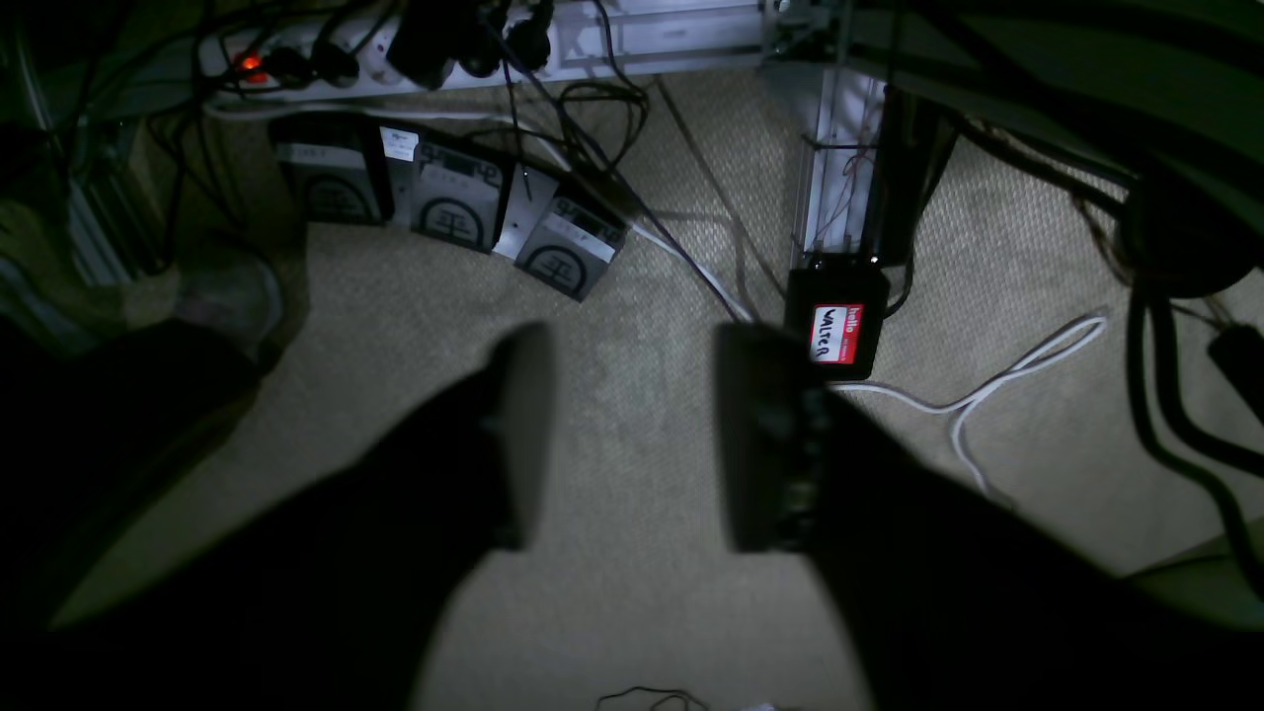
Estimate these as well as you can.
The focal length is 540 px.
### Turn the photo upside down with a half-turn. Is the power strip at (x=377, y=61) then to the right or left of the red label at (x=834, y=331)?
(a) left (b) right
b

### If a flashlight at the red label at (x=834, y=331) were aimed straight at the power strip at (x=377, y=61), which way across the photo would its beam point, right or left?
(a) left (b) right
a

